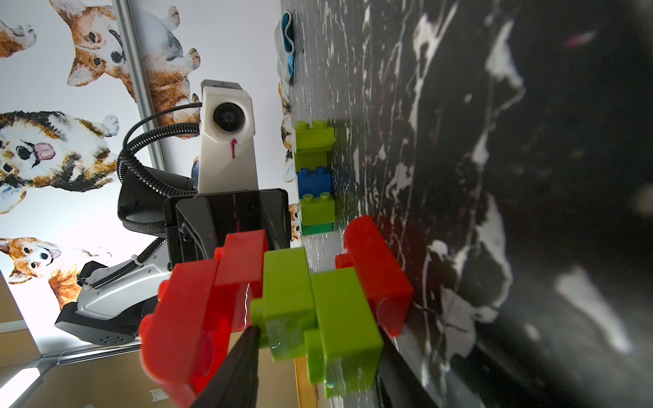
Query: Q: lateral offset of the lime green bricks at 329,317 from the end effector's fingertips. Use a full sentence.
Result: To line the gripper up with the lime green bricks at 329,317, it needs to move 0.4 cm to the right.
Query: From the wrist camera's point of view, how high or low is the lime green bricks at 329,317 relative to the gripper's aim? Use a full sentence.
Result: Relative to where the jaws point in the wrist view, the lime green bricks at 329,317 is 2.3 cm up.
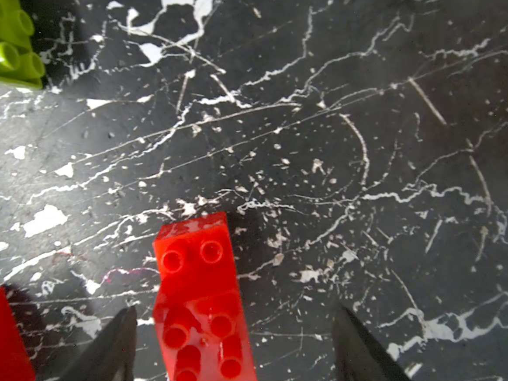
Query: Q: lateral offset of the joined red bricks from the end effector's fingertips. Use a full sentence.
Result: To line the gripper up with the joined red bricks, it needs to move 1.3 cm to the left.
